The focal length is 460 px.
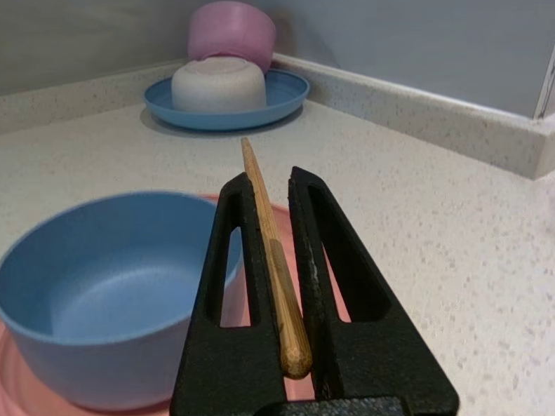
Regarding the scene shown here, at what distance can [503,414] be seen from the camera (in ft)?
0.644

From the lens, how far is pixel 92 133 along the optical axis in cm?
49.7

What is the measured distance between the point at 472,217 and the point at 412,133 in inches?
6.19

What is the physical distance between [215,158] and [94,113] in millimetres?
223

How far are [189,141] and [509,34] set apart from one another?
0.302 metres

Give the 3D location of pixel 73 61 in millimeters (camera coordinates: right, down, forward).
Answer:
(-255, -183, 546)

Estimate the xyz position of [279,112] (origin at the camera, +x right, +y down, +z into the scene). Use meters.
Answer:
(0.000, -0.103, 0.491)

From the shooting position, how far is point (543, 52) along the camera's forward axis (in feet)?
1.211

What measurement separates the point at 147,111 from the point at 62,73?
4.49 inches

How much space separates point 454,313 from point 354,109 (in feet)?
1.052

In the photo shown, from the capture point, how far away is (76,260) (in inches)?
9.45

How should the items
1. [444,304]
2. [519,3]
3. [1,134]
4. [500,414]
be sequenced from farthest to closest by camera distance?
[1,134] → [519,3] → [444,304] → [500,414]

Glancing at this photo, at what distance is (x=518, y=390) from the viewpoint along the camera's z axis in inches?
8.21

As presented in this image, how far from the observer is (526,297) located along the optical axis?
0.863 ft

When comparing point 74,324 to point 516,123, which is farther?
point 516,123

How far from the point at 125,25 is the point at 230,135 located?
0.232 meters

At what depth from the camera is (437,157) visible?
1.403 feet

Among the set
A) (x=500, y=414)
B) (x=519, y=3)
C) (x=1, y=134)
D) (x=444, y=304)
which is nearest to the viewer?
(x=500, y=414)

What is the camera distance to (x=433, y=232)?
32.1 cm

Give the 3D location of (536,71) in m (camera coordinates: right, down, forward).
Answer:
(0.204, -0.109, 0.377)

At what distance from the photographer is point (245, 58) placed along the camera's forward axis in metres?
0.540

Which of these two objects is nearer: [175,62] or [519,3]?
[519,3]

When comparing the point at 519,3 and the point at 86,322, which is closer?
the point at 86,322
